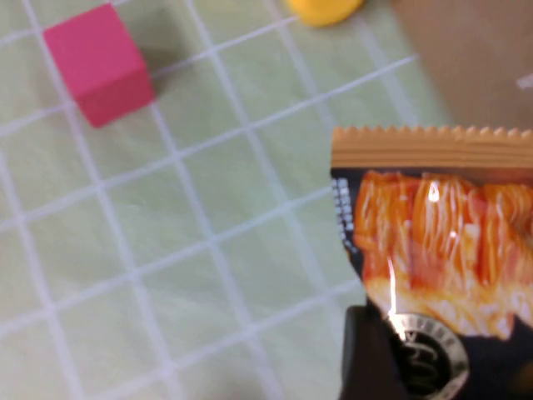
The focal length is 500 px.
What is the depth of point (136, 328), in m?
0.241
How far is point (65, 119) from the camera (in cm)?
26.4
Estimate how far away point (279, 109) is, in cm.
27.3
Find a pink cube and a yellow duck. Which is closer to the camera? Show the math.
Pink cube: pixel (98, 60), depth ≈ 23.5 cm
Yellow duck: pixel (315, 12), depth ≈ 28.3 cm
Comparison: 23.5 < 28.3
Closer to the camera: pink cube
